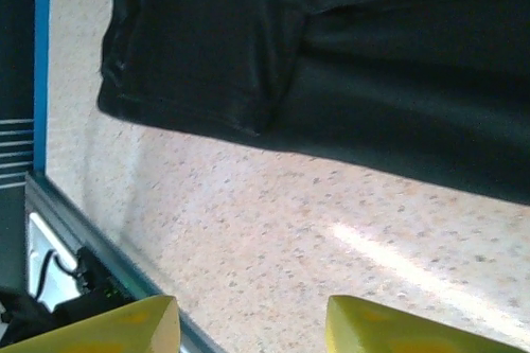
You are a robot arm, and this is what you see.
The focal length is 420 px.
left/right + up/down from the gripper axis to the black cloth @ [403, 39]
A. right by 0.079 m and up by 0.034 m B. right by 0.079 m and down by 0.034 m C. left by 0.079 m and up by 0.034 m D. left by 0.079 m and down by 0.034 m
A

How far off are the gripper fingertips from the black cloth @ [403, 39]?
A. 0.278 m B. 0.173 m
B

